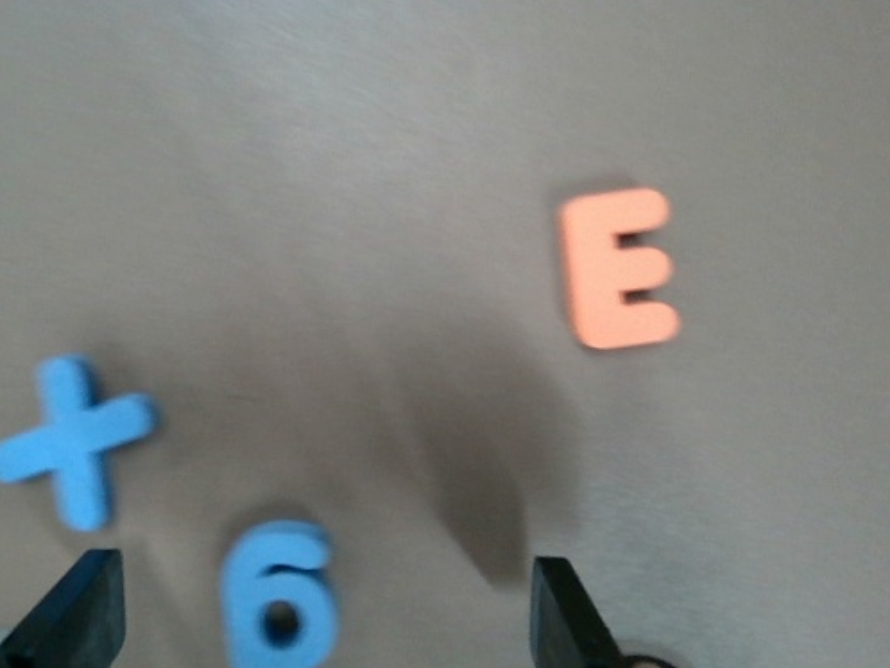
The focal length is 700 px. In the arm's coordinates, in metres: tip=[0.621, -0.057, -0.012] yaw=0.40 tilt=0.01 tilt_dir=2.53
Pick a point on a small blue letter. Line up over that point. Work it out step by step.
Small blue letter: pixel (282, 618)
Going straight down, the gripper lands at: (329, 588)
Offset right in the image ≈ -0.010 m
Offset up in the image ≈ -0.004 m
Image right, in the arm's axes = (cos(yaw), sin(yaw)) = (cos(0.40), sin(0.40)) = (0.921, 0.389)
Image up, in the arm's axes = (-sin(yaw), cos(yaw)) = (-0.389, 0.921)
Move = offset right * image right + offset up * image up = -0.010 * (0.921, 0.389) + (-0.004) * (-0.389, 0.921) = (-0.008, -0.008) m
Goal = tip + move = (0.621, -0.057) + (-0.008, -0.008) = (0.613, -0.065) m
Length of the move = sqrt((-0.008)^2 + (-0.008)^2) = 0.011 m
Lined up before moving (within 0.02 m)? 0.011 < 0.02, so yes
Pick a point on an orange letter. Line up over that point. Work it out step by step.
Orange letter: pixel (604, 269)
Going straight down, the gripper lands at: (329, 588)
Offset right in the image ≈ 0.059 m
Offset up in the image ≈ 0.075 m
Image right, in the arm's axes = (cos(yaw), sin(yaw)) = (cos(0.40), sin(0.40)) = (0.921, 0.389)
Image up, in the arm's axes = (-sin(yaw), cos(yaw)) = (-0.389, 0.921)
Move = offset right * image right + offset up * image up = 0.059 * (0.921, 0.389) + 0.075 * (-0.389, 0.921) = (0.025, 0.092) m
Goal = tip + move = (0.621, -0.057) + (0.025, 0.092) = (0.646, 0.035) m
Length of the move = sqrt(0.025^2 + 0.092^2) = 0.095 m
Lined up before moving (within 0.02 m)? 0.095 >= 0.02, so no
